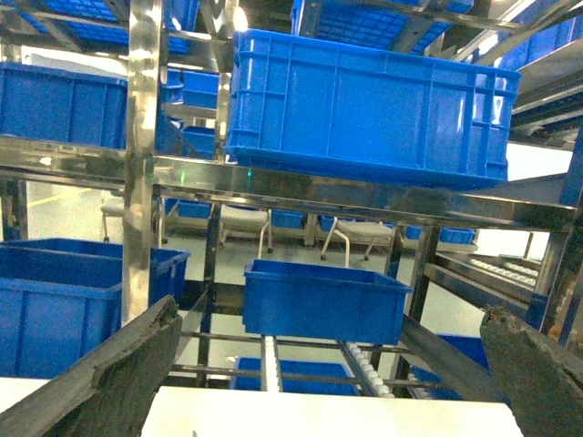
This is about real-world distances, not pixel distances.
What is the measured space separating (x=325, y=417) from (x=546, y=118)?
1.05 metres

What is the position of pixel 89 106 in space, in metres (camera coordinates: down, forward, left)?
(-0.250, 0.749, 0.429)

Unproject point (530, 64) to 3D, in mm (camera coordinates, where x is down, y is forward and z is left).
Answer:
(-384, 852, -542)

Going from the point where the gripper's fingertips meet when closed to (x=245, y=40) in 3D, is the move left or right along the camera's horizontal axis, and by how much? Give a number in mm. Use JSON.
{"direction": "left", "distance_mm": 80}

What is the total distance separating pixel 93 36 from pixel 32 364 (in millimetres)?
911

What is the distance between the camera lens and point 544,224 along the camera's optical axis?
55.3cm

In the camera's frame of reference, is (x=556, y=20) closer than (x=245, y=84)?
No

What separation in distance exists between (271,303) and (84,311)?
0.49m

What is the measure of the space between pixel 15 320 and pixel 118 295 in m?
0.17

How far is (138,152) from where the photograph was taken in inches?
19.32

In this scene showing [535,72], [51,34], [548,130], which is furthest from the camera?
[548,130]

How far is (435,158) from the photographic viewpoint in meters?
0.52

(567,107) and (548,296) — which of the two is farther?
(567,107)

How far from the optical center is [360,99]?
50.1 centimetres

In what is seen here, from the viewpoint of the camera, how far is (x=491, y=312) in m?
0.11

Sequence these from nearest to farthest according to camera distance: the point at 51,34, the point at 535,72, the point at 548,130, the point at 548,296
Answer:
1. the point at 548,296
2. the point at 535,72
3. the point at 51,34
4. the point at 548,130

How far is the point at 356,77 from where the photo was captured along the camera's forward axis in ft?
1.64

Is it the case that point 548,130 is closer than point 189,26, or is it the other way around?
point 189,26

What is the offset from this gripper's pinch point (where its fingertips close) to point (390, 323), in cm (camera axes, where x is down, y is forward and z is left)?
(25.0, 94.4, -25.2)

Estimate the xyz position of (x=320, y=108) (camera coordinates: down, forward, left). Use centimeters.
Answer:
(-16.1, 49.5, -2.9)

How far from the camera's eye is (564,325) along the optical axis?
2.052ft

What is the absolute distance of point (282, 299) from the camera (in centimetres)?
100.7

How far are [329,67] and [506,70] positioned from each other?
10.24 inches

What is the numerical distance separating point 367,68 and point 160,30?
0.27 metres

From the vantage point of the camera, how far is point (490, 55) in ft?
2.92

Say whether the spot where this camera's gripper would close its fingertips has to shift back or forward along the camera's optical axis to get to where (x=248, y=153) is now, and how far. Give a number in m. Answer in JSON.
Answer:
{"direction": "forward", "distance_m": 0.386}

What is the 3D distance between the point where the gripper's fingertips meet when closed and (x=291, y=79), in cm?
44.8
